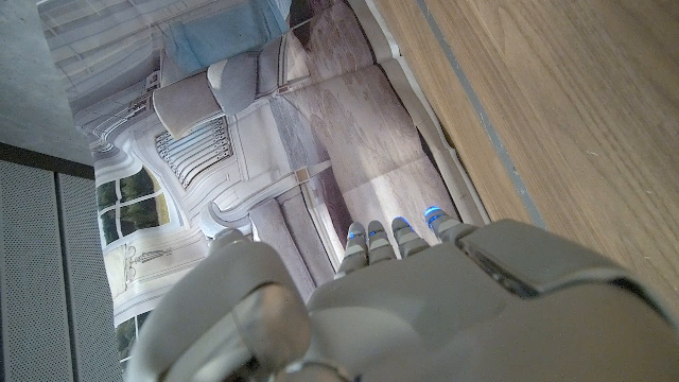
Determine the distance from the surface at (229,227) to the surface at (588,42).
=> About 22.5 in
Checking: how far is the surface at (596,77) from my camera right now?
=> About 6.7 in
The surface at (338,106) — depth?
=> About 18.3 in
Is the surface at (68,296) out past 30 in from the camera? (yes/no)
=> Yes
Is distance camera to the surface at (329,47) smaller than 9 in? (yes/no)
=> No
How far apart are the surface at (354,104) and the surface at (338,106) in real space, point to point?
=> About 1.2 in
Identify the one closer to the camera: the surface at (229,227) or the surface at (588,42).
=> The surface at (588,42)
